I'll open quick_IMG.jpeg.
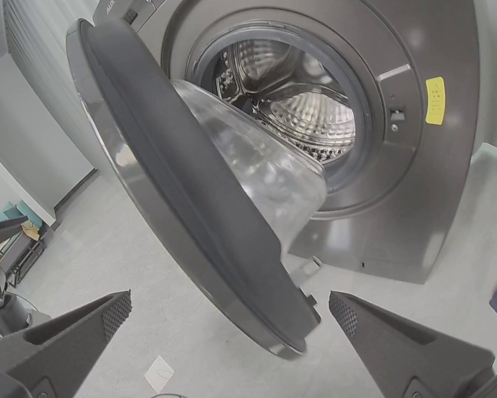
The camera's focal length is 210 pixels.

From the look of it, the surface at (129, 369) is 57.5 centimeters from the camera.
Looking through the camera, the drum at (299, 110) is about 58.6 centimeters away.
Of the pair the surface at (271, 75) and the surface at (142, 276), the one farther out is the surface at (142, 276).
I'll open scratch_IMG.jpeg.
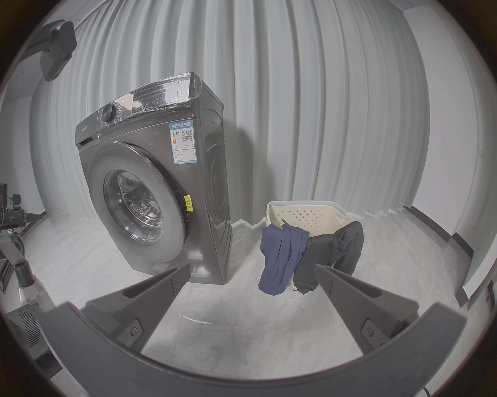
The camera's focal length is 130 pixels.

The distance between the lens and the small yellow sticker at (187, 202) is 38.5 centimeters.
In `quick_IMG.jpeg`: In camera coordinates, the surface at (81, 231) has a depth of 164.2 centimeters.
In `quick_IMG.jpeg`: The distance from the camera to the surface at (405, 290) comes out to 46.3 centimeters.
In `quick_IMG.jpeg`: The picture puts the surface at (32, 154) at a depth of 201.8 centimeters.
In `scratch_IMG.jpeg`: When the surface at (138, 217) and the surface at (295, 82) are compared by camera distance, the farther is the surface at (295, 82).
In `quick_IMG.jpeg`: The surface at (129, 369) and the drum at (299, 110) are 103.2 centimeters apart.
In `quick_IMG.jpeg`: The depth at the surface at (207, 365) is 52.5 centimeters.
